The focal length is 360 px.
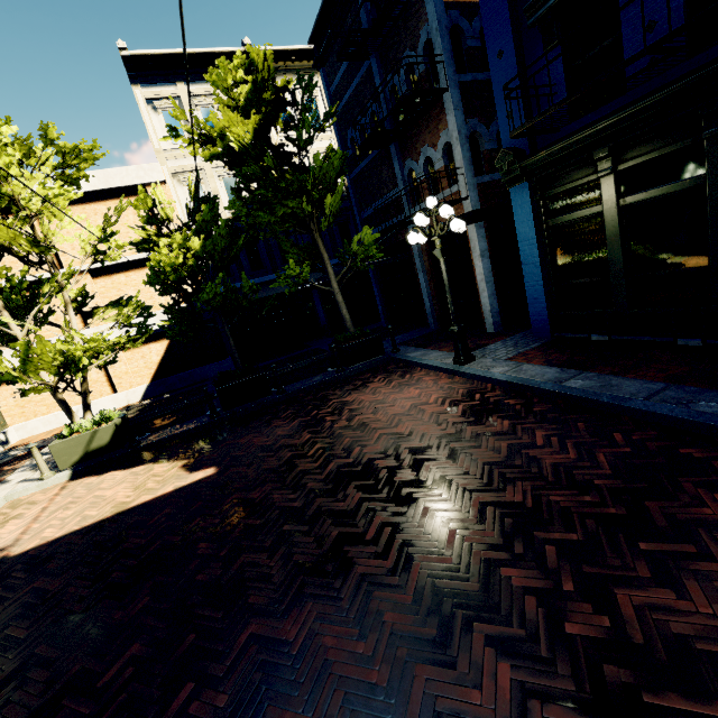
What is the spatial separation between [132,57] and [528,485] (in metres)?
20.4

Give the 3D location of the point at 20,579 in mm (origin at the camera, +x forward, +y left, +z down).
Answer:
(4746, 4472, 2914)

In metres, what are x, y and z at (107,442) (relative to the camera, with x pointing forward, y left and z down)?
(8.52, 5.97, 1.98)

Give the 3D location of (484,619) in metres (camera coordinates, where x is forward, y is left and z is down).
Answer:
(2.65, -0.92, 1.92)

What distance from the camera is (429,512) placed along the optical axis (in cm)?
393

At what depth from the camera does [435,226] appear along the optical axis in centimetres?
764

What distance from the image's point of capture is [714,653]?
2.11 meters

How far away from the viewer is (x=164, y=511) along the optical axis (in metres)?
5.52

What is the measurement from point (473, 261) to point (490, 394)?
16.8ft

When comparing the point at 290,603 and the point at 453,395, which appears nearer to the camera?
the point at 290,603

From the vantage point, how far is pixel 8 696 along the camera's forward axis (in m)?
3.08

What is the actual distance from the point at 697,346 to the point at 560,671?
240 inches

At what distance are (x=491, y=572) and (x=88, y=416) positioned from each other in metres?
9.77

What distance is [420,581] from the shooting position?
3.10 m

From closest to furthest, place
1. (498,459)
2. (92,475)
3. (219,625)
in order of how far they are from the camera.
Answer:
(219,625) → (498,459) → (92,475)

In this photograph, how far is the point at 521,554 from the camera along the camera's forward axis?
3.10m

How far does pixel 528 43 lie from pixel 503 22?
67 cm

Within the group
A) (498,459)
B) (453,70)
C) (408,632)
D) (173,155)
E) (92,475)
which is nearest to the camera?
(408,632)

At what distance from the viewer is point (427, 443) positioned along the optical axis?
539 centimetres

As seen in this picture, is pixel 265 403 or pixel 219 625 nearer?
pixel 219 625

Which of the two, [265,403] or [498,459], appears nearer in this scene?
[498,459]

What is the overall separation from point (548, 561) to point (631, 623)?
646 mm

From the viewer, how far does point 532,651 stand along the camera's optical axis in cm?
237
